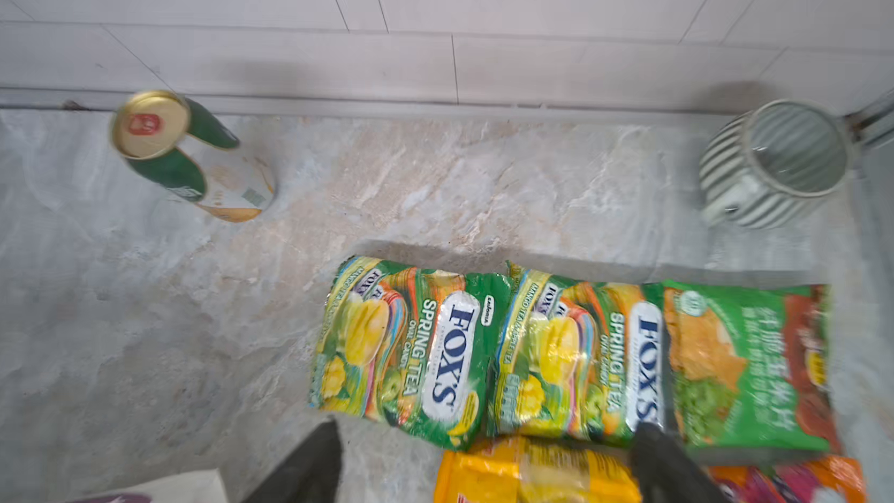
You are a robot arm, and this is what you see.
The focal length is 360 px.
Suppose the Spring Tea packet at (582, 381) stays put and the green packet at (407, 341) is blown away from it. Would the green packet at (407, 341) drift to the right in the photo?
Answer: no
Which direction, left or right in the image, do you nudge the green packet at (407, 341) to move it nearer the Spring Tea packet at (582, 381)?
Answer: right
